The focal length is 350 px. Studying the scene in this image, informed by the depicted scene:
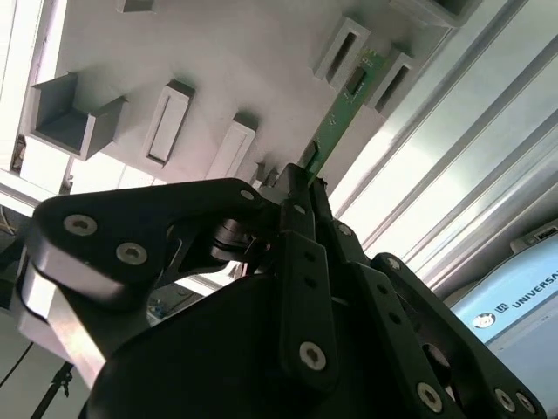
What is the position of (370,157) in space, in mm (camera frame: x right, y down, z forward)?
(68, -37, 256)

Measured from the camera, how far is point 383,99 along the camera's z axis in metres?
0.210

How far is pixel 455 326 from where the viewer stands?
101 mm

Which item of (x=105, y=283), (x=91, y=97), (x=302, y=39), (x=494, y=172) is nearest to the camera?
(x=105, y=283)

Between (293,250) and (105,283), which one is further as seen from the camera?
(293,250)

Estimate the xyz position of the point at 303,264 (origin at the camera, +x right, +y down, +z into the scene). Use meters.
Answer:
(0.007, 0.015, 0.090)

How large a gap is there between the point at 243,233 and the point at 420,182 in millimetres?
196

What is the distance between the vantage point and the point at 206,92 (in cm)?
22.9

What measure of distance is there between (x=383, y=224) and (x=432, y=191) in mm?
47

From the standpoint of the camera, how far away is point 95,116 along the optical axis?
20.3 centimetres

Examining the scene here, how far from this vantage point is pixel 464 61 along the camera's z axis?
21.8cm

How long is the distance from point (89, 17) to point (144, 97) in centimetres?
5.4

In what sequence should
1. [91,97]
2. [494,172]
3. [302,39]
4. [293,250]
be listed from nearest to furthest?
[293,250] → [302,39] → [91,97] → [494,172]

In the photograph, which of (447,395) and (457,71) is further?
(457,71)

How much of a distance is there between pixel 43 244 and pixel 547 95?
288mm

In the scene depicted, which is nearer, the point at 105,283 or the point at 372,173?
the point at 105,283

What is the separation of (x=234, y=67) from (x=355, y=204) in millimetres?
138

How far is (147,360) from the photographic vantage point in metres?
0.058

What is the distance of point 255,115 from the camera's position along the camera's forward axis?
0.770ft

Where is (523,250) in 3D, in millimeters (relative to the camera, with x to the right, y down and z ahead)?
(186, 33, 258)

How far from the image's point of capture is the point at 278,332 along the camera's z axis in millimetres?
68

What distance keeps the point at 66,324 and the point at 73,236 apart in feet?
0.059

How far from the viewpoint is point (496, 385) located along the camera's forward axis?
84mm
